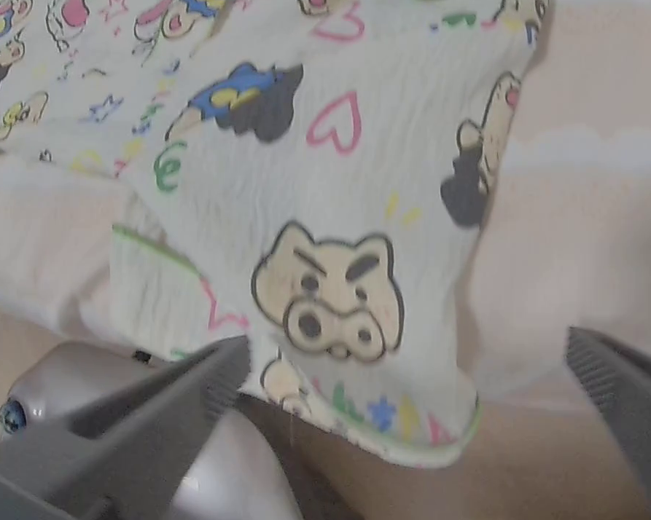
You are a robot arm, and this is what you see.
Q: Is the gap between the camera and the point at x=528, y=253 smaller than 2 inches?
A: no
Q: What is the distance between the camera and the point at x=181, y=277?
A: The camera is 157 millimetres from the point at x=181, y=277.
